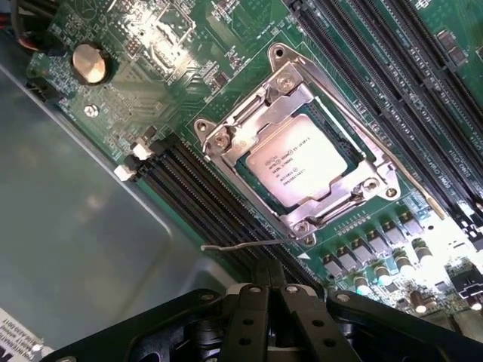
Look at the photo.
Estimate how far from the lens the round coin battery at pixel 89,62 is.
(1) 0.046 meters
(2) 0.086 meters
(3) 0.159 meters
3
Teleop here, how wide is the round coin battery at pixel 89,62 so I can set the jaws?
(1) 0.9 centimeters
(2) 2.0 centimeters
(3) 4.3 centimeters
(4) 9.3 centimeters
2
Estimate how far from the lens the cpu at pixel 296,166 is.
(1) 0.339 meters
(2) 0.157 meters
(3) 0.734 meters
2
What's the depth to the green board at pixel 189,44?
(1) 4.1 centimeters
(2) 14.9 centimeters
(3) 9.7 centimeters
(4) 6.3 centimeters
2
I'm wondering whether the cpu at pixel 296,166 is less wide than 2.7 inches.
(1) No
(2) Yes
2
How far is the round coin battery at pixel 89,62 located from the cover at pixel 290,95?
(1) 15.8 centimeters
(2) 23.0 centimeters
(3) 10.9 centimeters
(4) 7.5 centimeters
3
